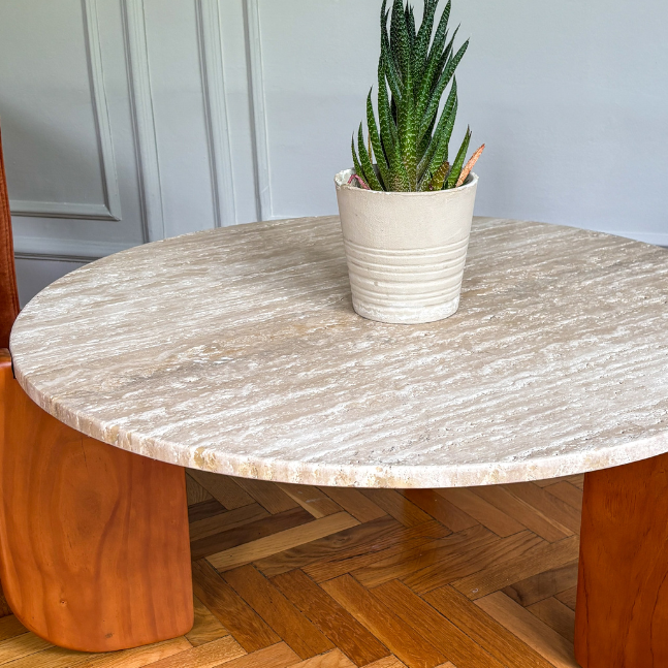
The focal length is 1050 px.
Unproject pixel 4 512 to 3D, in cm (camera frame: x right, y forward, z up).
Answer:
(-33, 108, -18)

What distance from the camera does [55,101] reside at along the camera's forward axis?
2.01 meters

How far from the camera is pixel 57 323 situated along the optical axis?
1056 millimetres

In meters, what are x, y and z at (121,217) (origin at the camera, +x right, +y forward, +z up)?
(-0.41, 2.06, 0.23)

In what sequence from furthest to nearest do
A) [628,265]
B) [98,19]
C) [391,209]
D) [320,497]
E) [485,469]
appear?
[98,19], [320,497], [628,265], [391,209], [485,469]

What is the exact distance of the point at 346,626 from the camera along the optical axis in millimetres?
1214

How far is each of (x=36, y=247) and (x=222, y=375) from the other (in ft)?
4.30

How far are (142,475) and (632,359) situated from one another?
1.70 ft

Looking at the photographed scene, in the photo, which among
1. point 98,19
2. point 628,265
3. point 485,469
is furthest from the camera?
point 98,19

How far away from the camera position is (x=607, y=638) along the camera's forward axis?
3.57ft

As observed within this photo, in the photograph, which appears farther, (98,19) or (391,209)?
(98,19)

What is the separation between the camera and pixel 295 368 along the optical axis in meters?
0.94

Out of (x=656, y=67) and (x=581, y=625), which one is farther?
(x=656, y=67)

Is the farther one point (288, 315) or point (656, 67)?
point (656, 67)

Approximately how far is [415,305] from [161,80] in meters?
1.08

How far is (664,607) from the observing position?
40.6 inches

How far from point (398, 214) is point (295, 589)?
530 millimetres

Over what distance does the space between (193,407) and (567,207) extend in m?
1.14

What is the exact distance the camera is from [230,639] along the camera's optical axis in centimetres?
120

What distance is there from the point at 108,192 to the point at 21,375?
3.76 feet

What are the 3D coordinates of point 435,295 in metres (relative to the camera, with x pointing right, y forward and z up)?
(0.10, 1.04, 0.04)

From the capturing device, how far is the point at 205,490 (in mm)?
1536

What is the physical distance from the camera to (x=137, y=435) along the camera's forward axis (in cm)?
82
